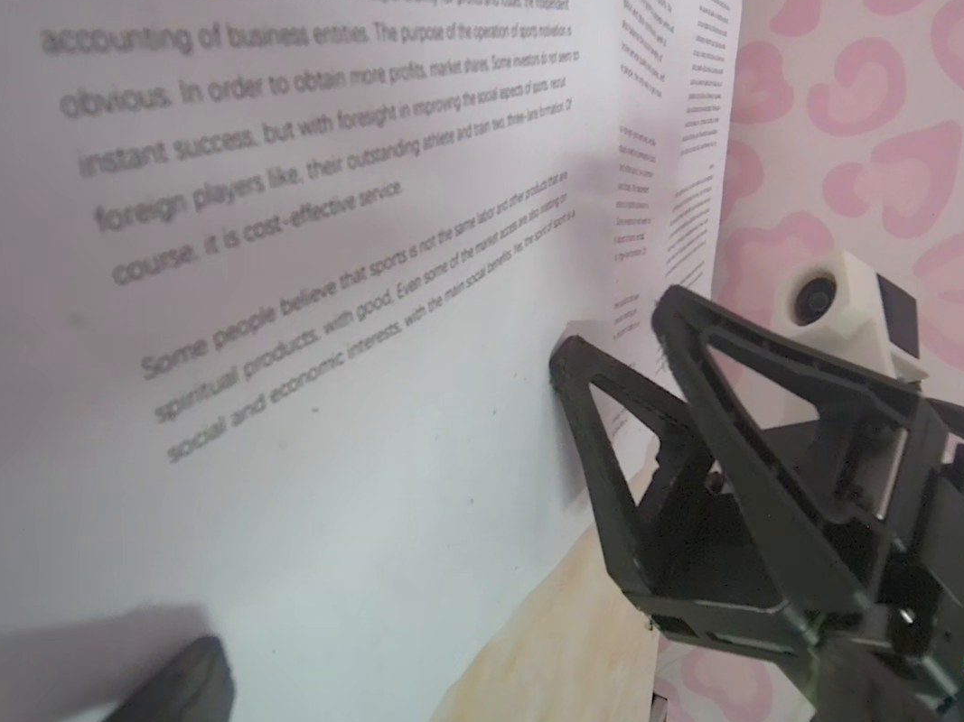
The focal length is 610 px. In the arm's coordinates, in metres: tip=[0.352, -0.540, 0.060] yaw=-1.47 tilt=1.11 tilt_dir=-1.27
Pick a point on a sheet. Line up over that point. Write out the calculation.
Sheet: pixel (163, 117)
Spot straight below the gripper: (302, 588)
Error right in the picture: about -0.014 m
Error up in the picture: about 0.078 m
Picture right, in the arm's axes = (cos(yaw), sin(yaw)) = (cos(-1.47), sin(-1.47)) = (0.101, -0.995)
Picture up, in the arm's axes = (-sin(yaw), cos(yaw)) = (0.995, 0.101)
Move = error right * picture right + error up * picture up = -0.014 * (0.101, -0.995) + 0.078 * (0.995, 0.101) = (0.076, 0.022) m
Goal = tip + move = (0.352, -0.540) + (0.076, 0.022) = (0.428, -0.518) m
Length of the move = sqrt(0.076^2 + 0.022^2) = 0.079 m
Already lined up (within 0.02 m)? 0.079 >= 0.02, so no
